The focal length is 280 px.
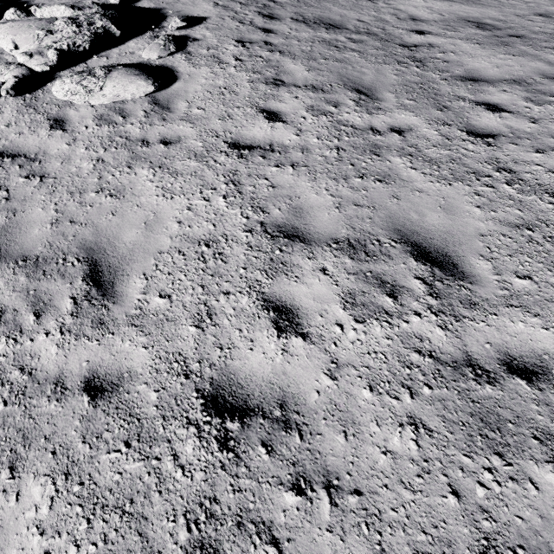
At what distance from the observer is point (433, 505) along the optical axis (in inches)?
81.9

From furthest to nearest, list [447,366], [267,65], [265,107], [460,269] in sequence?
1. [267,65]
2. [265,107]
3. [460,269]
4. [447,366]

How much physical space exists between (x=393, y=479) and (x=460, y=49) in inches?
362

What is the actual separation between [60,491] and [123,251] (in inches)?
101

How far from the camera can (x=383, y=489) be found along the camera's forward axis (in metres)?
2.16

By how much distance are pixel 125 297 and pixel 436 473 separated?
355 centimetres

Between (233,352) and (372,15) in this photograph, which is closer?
(233,352)

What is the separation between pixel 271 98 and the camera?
561cm

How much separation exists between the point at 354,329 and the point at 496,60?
7684 mm

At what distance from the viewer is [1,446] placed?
255 cm

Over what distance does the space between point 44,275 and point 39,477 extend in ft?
7.60

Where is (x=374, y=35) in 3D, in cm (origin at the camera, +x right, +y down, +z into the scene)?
(263, -651, 748)

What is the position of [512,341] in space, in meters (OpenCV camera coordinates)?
(2.34, 0.64, 2.75)

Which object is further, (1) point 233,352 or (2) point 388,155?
(2) point 388,155

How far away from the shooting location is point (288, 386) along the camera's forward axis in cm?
266

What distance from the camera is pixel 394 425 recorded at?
241 centimetres

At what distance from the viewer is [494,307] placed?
9.67ft

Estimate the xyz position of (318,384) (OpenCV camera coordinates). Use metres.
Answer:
(0.39, 1.03, 2.65)

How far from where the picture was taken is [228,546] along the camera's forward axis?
79.8 inches

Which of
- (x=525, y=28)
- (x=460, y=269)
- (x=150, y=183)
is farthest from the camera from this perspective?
(x=525, y=28)

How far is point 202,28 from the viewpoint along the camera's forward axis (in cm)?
750

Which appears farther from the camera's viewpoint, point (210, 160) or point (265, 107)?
point (265, 107)

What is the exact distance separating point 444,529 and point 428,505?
6.0 inches
